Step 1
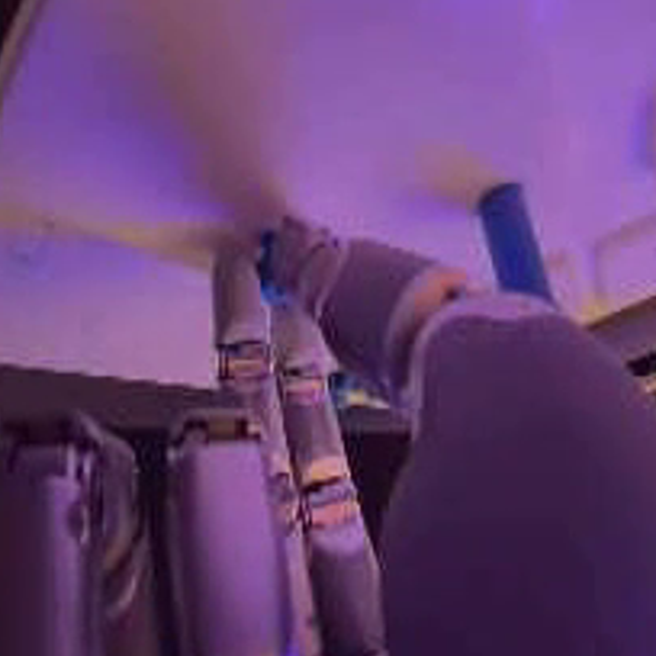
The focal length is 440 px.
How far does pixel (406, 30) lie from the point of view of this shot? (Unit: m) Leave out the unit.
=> 0.093
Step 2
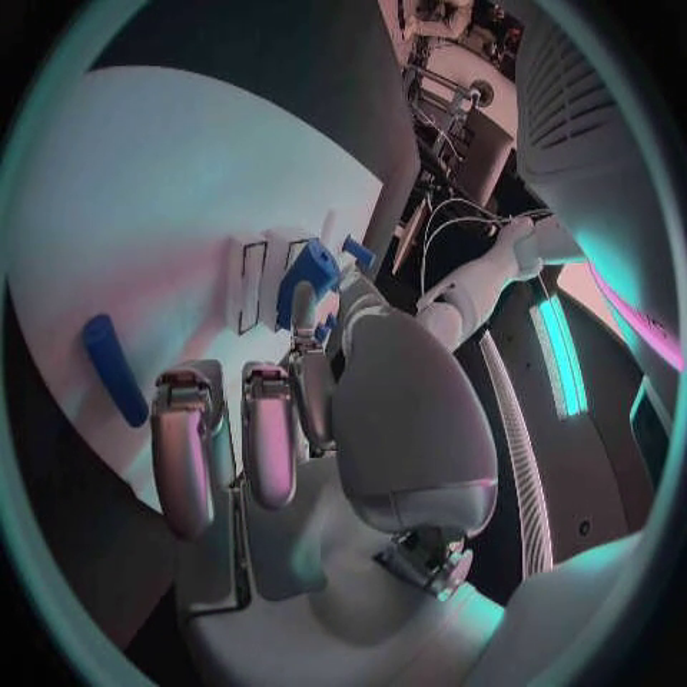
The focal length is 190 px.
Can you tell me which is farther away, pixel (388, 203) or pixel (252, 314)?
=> pixel (388, 203)
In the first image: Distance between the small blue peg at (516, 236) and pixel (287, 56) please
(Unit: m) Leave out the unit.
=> 0.079
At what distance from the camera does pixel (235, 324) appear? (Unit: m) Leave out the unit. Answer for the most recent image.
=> 0.125
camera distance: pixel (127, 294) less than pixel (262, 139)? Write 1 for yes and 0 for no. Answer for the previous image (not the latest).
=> 0
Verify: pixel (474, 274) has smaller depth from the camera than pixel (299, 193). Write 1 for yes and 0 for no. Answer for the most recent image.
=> 0
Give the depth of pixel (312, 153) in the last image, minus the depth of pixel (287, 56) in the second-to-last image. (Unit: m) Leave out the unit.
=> 0.026
